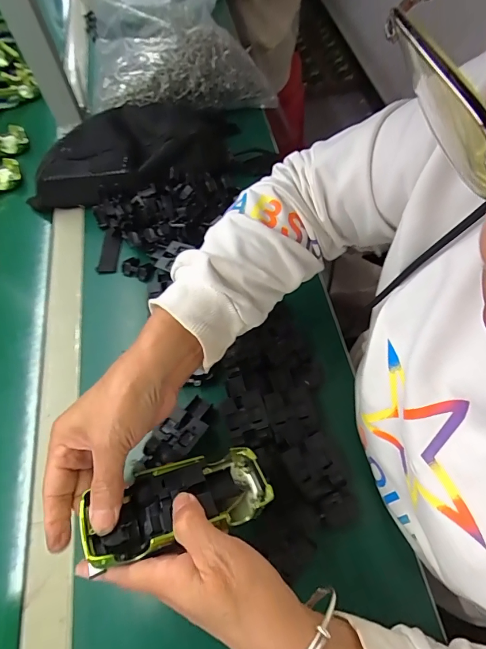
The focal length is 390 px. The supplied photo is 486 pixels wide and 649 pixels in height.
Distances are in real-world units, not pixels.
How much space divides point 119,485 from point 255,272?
18.5cm

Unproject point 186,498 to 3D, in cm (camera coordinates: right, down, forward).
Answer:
(-3.9, 12.0, 26.7)

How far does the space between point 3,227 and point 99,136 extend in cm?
18.7

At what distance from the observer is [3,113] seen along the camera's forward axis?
715 mm

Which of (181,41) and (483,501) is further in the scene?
(181,41)

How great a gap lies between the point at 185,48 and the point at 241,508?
0.621 metres

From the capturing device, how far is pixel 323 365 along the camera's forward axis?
428 mm

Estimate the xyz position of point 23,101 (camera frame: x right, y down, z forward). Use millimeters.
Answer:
(-395, -403, 700)

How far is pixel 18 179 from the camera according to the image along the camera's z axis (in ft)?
1.935

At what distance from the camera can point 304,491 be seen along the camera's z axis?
0.346 m

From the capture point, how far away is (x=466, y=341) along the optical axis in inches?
8.78

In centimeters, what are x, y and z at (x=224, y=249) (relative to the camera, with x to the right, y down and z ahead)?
(-1.5, -6.3, 32.6)

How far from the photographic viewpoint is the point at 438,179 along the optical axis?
0.790ft

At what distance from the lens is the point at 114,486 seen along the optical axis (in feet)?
0.850

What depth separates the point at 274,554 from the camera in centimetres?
32.4

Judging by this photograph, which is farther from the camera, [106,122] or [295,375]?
[106,122]

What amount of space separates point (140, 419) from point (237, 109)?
0.566m

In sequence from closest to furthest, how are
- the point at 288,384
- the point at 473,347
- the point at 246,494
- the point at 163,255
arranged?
the point at 473,347 < the point at 246,494 < the point at 288,384 < the point at 163,255

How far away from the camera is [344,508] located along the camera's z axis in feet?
1.153

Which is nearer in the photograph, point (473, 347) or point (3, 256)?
point (473, 347)

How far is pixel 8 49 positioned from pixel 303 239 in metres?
0.820

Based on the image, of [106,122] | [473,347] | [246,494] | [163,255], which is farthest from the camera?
[106,122]

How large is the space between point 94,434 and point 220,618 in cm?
13.3
